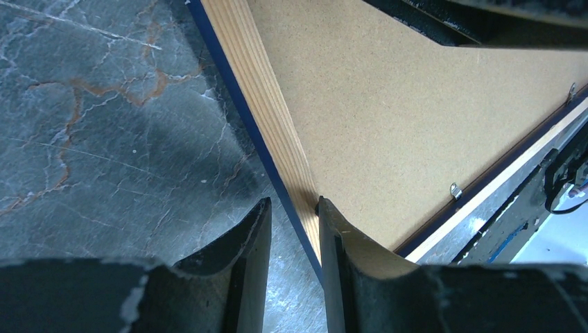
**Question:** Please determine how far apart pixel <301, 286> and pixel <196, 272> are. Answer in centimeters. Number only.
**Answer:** 14.6

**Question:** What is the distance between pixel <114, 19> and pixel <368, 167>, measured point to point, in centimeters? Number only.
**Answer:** 13.8

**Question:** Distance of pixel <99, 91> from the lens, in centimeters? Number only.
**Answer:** 10.5

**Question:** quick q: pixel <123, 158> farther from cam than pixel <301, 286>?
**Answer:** No

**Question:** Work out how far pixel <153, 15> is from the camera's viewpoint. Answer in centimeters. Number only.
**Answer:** 10.5

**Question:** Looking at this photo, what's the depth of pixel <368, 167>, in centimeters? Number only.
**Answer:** 17.7

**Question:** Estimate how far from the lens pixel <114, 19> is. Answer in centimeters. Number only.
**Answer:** 10.0

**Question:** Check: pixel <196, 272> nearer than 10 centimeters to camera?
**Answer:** Yes

